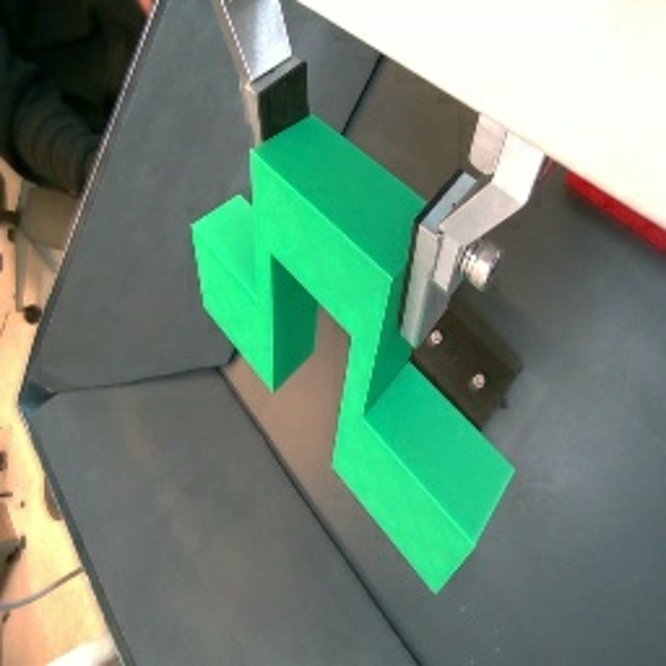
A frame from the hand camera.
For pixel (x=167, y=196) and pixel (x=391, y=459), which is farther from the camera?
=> pixel (x=167, y=196)
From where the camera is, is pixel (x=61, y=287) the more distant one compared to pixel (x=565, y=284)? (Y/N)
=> Y
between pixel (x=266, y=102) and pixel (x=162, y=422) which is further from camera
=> pixel (x=162, y=422)
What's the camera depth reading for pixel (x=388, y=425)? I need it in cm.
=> 16 cm
